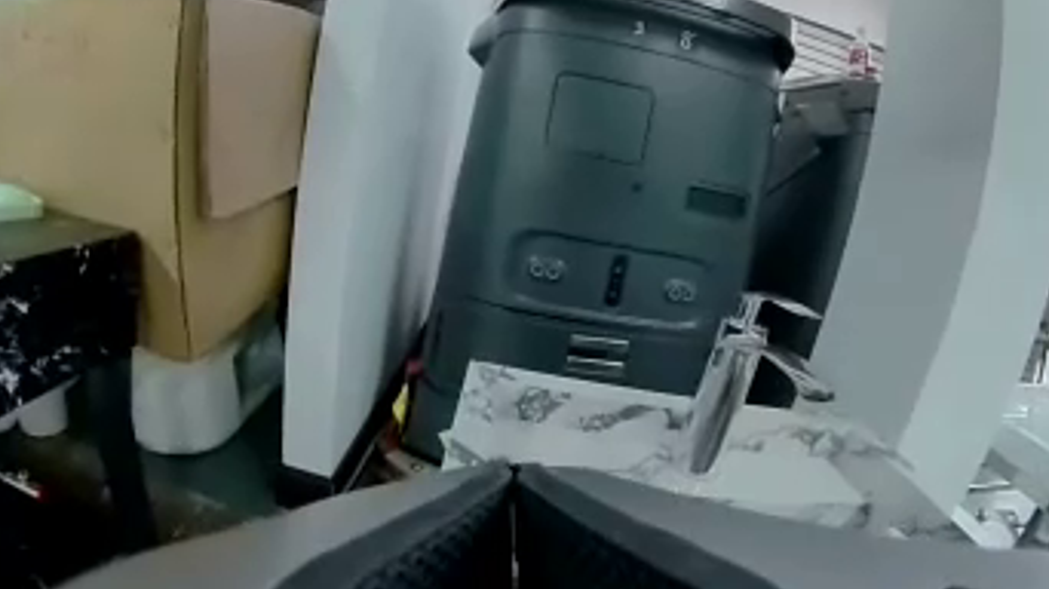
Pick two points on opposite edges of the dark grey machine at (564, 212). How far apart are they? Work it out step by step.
True span ≈ 52.5 cm
Edge pixels: (456, 195), (756, 243)
Span in the image = √((756 - 456)² + (243 - 195)²) = 304 px
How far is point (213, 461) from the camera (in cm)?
83.8
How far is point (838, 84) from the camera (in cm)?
85.8
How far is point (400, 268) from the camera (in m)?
1.011
